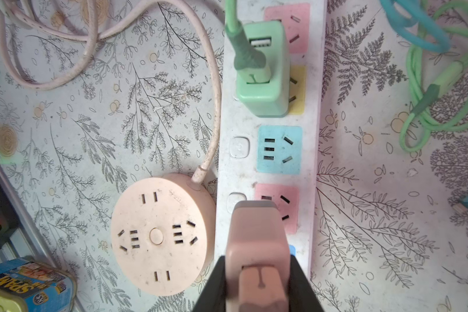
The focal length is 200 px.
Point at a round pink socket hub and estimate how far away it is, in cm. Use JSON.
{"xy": [160, 234], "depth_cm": 17.4}
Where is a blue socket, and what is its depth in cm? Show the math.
Pixel: (279, 150)
Opposite edges: (257, 149), (301, 150)
Apparent span = √((301 - 257)² + (150 - 149)²) = 44 px
Actual span ≈ 3.3 cm
Depth = focal length × actual span / apparent span = 200 × 3.3 / 44 = 15.0 cm
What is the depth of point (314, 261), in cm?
17.3
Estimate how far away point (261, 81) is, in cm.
9.9
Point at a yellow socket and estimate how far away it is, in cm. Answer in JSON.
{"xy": [297, 90], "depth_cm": 14.4}
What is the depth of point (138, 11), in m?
0.193
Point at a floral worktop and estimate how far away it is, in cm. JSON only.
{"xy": [374, 258], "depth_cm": 16.3}
